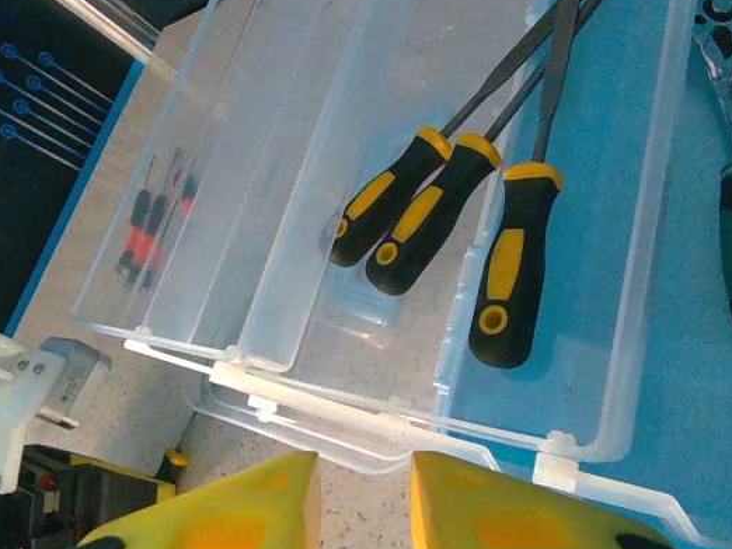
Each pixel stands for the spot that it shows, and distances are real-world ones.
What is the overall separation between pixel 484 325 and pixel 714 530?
0.104 metres

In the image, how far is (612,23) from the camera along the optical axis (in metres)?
0.272

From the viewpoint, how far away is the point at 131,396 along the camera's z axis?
41.8 centimetres

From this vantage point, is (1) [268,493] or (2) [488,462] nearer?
(1) [268,493]

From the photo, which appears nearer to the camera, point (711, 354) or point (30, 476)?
point (711, 354)

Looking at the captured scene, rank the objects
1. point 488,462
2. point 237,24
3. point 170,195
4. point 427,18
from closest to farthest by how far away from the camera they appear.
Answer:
point 488,462 → point 170,195 → point 237,24 → point 427,18

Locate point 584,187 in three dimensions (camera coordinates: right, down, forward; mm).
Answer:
(97, -39, 246)

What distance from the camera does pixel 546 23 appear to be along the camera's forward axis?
0.195 m

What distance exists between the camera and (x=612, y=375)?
0.118 metres

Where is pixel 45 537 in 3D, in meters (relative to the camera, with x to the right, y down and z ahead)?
(-0.151, 0.124, 0.253)

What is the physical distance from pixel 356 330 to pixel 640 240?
0.189 m

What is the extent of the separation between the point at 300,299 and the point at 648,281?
0.093 metres

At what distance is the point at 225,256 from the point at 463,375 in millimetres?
99

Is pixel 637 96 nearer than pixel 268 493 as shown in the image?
No

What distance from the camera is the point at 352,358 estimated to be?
0.967 ft

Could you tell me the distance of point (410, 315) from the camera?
0.924ft

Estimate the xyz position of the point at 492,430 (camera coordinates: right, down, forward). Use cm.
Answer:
(3.0, 3.7, 13.2)

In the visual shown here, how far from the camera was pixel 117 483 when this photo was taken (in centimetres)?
28.4

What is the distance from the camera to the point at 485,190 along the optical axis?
19.1cm

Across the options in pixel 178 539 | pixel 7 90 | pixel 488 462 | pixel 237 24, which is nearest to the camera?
pixel 178 539

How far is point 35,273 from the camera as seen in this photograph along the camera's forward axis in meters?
0.699

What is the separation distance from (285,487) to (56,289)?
62.2 centimetres

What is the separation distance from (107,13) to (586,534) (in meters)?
0.854
